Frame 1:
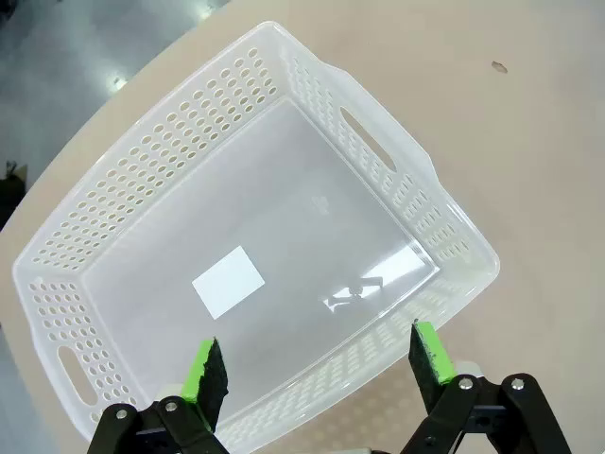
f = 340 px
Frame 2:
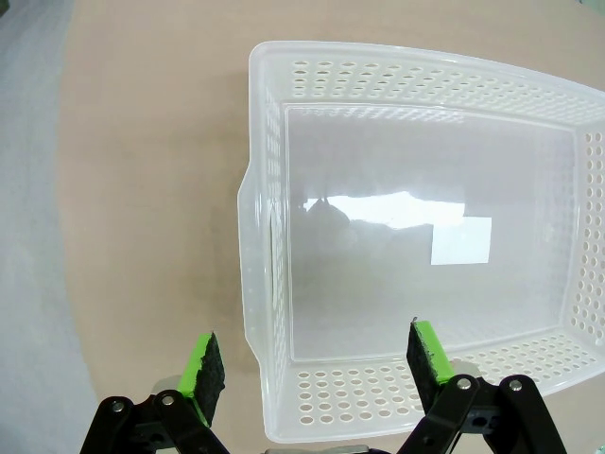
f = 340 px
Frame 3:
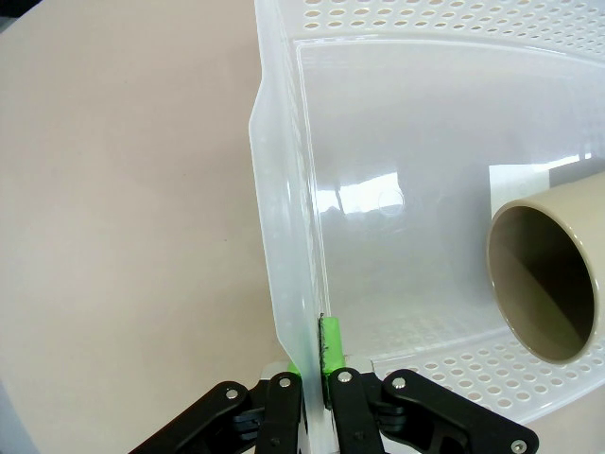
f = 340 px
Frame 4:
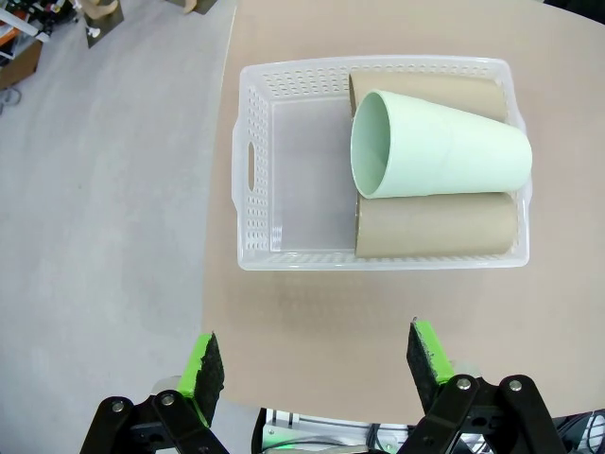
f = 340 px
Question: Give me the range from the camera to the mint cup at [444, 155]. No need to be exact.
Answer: 23 cm

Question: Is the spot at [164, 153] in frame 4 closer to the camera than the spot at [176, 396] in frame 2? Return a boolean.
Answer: false

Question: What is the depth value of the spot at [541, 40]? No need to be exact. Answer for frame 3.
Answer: 16 cm

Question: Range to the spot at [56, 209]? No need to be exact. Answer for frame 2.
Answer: 22 cm

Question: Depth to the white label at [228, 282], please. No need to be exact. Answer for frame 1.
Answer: 25 cm

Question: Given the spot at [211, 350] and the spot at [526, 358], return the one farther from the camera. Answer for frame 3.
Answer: the spot at [211, 350]

